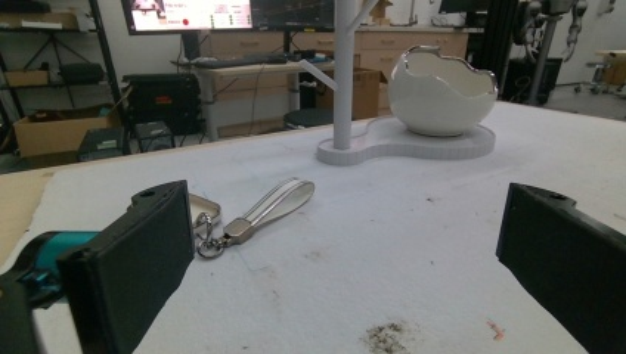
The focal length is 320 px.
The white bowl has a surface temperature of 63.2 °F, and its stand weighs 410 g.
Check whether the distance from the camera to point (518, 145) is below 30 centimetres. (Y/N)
N.
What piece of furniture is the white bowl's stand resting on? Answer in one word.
Table
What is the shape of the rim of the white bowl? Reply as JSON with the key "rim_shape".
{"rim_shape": "wavy"}
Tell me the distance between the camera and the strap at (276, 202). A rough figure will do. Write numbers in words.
Twenty-five centimetres.
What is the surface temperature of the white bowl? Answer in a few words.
63.2 °F
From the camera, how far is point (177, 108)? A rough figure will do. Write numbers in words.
Two hundred forty-two centimetres.
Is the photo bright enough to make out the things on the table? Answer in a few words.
Yes, it's bright enough
